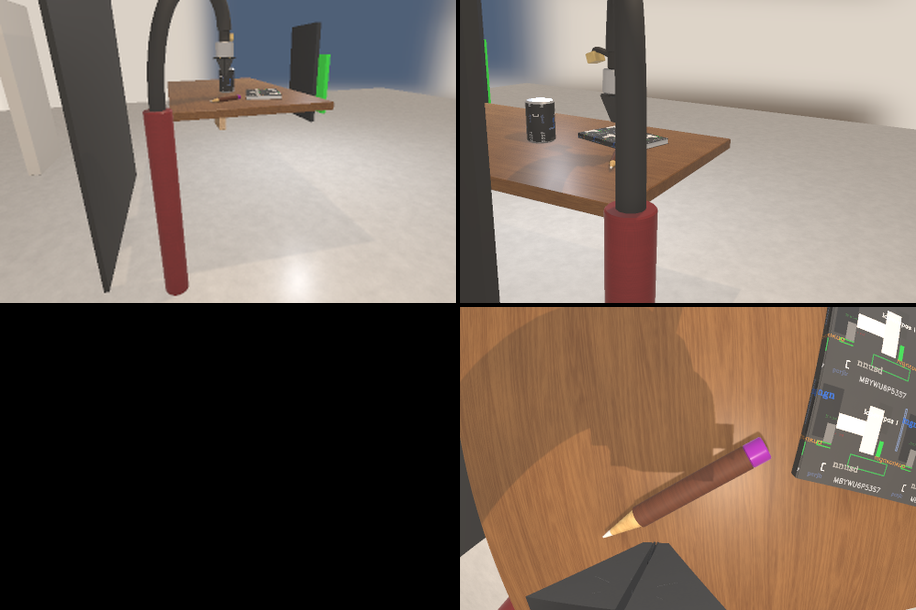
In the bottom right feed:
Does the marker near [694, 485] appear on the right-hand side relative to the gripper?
yep
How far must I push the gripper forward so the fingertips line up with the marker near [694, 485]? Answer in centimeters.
7.9
